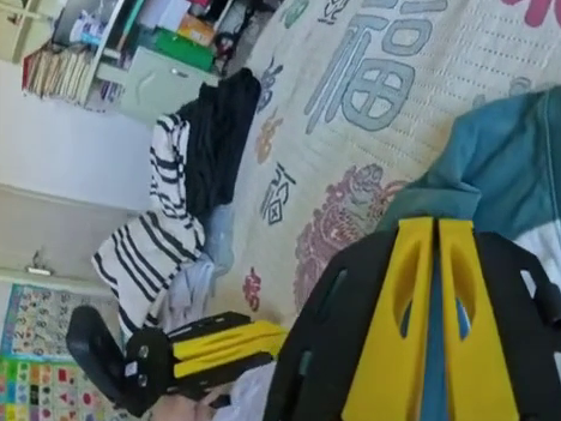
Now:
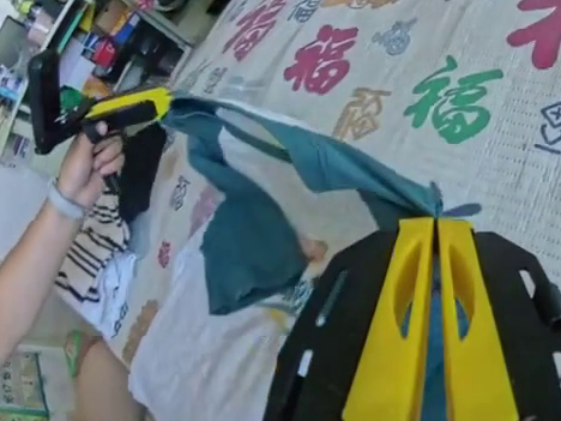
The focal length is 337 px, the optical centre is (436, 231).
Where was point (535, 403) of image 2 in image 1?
on the gripper
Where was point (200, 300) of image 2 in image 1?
hidden
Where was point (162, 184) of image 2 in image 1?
[254, 166]
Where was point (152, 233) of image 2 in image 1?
[240, 243]
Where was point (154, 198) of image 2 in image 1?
[242, 186]
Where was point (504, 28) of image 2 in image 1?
out of view
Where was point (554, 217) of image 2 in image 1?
out of view
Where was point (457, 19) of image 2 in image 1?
out of view
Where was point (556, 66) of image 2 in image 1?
out of view
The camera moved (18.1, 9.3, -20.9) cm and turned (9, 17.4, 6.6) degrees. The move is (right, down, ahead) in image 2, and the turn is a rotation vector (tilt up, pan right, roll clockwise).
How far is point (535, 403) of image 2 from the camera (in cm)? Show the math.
In image 1: it moves with the camera, so can't triangulate
Estimated depth ≈ 6.2 cm
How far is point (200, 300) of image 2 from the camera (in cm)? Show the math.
In image 1: hidden, so can't triangulate
Estimated depth ≈ 39.2 cm
